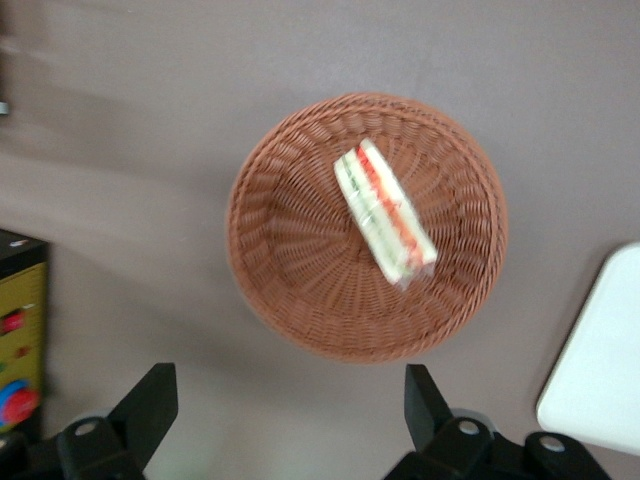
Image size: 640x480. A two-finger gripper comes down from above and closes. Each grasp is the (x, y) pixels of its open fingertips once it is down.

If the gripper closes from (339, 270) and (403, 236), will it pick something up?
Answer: No

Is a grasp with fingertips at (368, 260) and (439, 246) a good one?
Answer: Yes

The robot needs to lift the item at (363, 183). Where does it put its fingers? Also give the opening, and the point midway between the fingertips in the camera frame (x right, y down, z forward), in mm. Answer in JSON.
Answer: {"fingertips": [[372, 270], [436, 229]], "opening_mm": 69, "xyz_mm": [75, 5, 356]}

